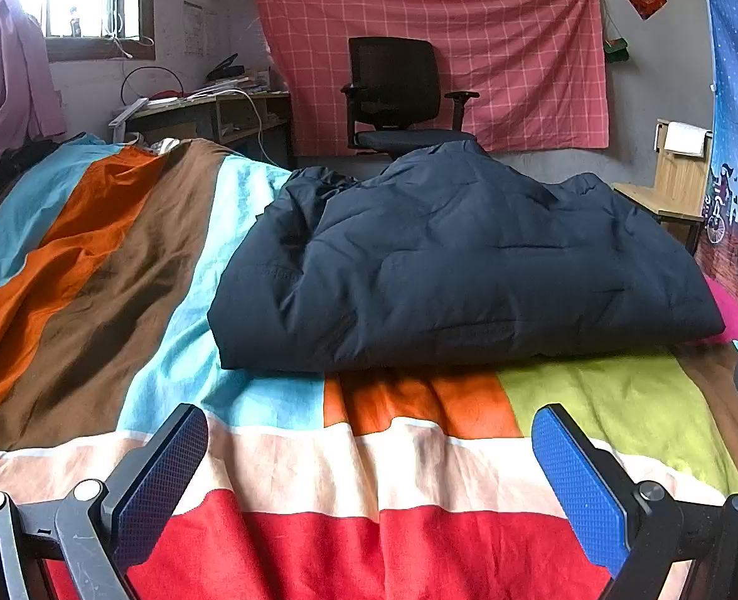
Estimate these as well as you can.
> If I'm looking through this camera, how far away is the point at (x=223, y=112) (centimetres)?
It's about 97.1cm away.
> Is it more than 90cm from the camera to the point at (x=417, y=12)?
yes
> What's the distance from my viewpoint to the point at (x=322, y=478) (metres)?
The depth is 0.275m.
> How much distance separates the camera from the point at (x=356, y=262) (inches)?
Somewhere near 14.2in.
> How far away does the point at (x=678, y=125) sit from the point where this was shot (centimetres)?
Looks like 105.2cm.
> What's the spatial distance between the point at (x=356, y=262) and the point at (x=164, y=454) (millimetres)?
Roughly 291mm.
